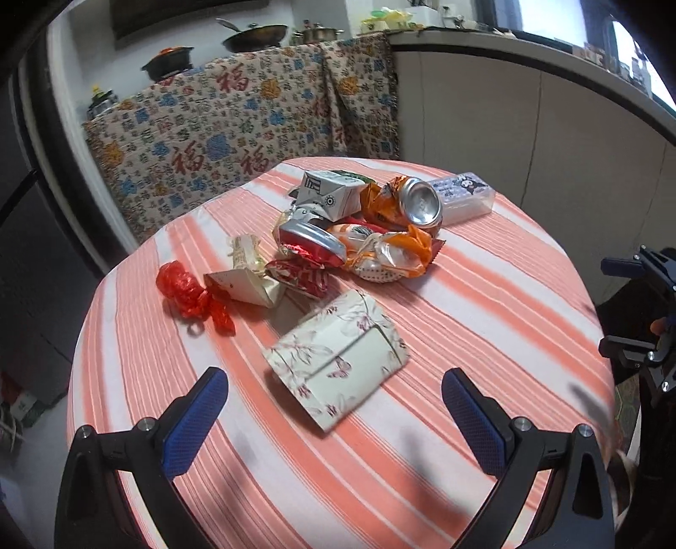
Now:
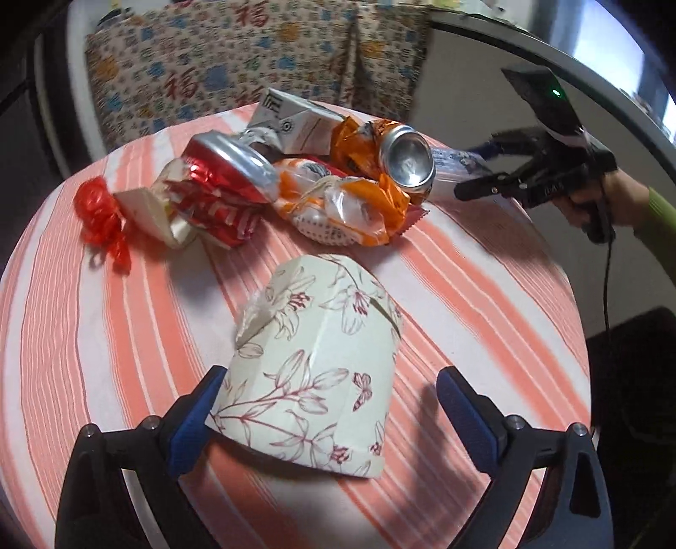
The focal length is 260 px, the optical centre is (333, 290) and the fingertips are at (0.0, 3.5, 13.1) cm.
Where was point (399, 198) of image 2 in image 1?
[425, 240]
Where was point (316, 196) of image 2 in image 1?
[368, 250]
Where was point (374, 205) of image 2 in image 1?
[410, 250]
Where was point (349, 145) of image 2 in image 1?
[377, 205]
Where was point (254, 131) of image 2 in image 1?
[303, 208]
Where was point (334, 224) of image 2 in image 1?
[387, 268]
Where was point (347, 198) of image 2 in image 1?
[391, 249]
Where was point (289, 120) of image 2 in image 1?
[330, 196]
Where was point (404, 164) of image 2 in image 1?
[418, 207]
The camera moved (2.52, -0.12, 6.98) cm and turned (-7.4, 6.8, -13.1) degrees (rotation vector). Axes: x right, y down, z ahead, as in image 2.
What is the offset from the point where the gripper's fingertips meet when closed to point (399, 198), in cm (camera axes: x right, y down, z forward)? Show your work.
In image 1: (425, 240)
Lens distortion: too large to triangulate
Depth by eye: about 13.5 cm
Right of the camera: about 3.7 cm
Down from the camera: about -5.1 cm
From the fingertips = (right, down, depth) - fingertips = (3.7, -5.1, 13.5) - (0.0, 3.5, 13.1) = (3.7, -8.6, 0.4) cm
Between the fingers? no
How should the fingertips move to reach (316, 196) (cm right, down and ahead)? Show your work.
In image 1: (368, 250)
Lens distortion: small
With the camera's turn undone = (368, 250) rotated by (7.4, -6.8, 13.1) degrees = (350, 221)
Shift in x = 350 - 316 = 34 px
Pixels from centre = 350 - 333 = 17 px
Depth = (focal length * move right - pixels from centre * move ahead) / shift = (260 * 2.52 - 17 * 6.98) / 34 = (655.2 - 118.66) / 34 = 536.54 / 34 = 15.8 cm
Right of the camera: about -1.1 cm
Down from the camera: about -6.1 cm
From the fingertips = (right, down, depth) - fingertips = (-1.1, -6.1, 15.8) - (0.0, 3.5, 13.1) = (-1.1, -9.6, 2.7) cm
Between the fingers? no
